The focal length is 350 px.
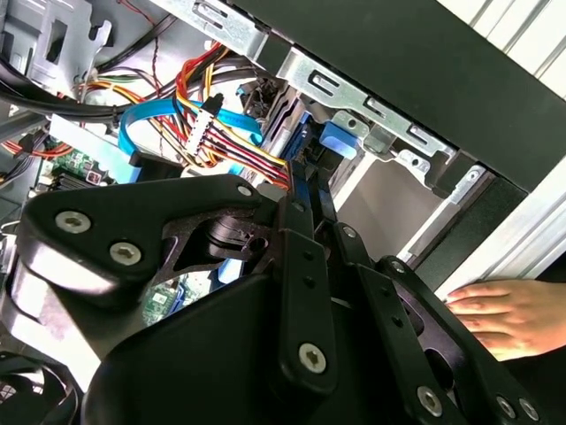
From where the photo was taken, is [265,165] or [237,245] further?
[265,165]

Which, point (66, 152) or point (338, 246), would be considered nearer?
point (338, 246)

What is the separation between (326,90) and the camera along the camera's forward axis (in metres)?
0.134

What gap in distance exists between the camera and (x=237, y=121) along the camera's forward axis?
197 mm

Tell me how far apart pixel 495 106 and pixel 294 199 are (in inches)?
3.47

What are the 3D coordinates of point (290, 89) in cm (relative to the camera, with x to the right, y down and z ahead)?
(0.6, -7.8, 22.5)

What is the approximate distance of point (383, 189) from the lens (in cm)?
26.0

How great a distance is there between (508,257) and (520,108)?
1.028 feet

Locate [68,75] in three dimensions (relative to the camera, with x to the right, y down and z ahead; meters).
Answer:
(-0.140, -0.088, 0.227)

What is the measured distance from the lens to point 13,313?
0.075 m

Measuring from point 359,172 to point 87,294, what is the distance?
129mm

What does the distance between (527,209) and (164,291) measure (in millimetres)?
392

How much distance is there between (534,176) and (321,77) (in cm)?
10.2

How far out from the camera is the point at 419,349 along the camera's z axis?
0.080 m

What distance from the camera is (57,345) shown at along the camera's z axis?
70 mm

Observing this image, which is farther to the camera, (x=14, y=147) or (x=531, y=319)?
(x=531, y=319)

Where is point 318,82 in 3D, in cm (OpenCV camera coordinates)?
(1.4, -4.9, 13.2)

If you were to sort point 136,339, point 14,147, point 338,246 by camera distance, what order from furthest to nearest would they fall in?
point 14,147 > point 338,246 > point 136,339

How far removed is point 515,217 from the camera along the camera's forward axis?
0.365 m

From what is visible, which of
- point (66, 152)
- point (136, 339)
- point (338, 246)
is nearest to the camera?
point (136, 339)

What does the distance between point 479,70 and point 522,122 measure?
1.18 inches

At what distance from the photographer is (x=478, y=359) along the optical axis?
0.090 m

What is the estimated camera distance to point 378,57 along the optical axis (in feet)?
0.411
